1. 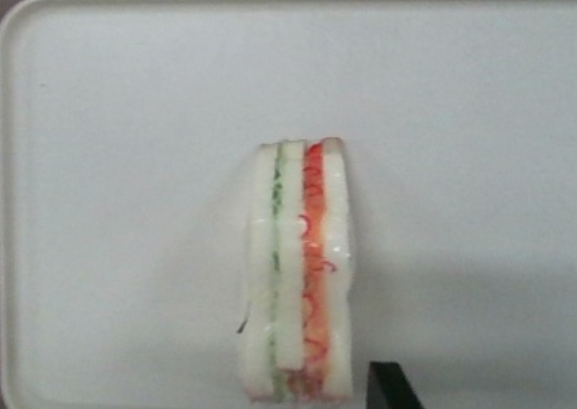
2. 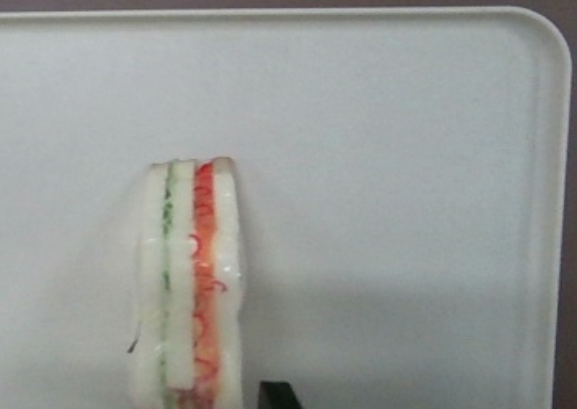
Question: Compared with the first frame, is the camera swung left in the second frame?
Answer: no

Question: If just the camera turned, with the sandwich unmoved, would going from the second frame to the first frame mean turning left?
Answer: yes

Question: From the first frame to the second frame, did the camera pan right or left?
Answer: right

